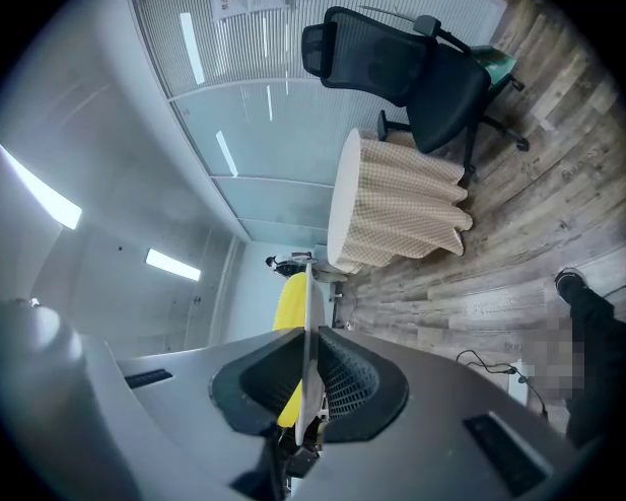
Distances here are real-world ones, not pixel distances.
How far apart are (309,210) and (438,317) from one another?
2.043 m

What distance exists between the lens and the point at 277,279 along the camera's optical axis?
11.967 ft

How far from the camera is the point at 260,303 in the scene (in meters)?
3.452

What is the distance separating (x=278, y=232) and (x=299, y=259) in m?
0.734

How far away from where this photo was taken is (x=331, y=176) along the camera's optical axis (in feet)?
5.378

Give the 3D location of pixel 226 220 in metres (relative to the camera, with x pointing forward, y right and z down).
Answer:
(2.846, -1.753, -0.614)

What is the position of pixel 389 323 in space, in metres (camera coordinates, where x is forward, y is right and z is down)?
(1.361, 0.764, 0.726)

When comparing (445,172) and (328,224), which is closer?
(445,172)

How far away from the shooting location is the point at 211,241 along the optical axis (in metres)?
3.147

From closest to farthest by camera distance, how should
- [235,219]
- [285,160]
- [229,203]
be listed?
[285,160] → [229,203] → [235,219]

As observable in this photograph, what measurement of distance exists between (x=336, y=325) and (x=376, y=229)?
3.108 metres

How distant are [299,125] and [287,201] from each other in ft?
3.728

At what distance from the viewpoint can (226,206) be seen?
2.375 meters

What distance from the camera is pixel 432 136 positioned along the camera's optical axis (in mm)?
479

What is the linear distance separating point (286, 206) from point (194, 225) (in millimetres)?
2154

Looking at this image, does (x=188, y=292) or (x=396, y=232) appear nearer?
(x=396, y=232)

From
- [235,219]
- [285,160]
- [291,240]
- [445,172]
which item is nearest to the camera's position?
[445,172]

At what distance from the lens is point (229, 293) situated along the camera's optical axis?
346.9 cm

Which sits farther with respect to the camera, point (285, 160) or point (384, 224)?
point (285, 160)

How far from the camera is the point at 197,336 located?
105.53 inches

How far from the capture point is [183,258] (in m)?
2.499

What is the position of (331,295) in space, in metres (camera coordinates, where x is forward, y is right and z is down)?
(3.161, 0.389, 0.959)

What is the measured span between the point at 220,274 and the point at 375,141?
412.7 cm
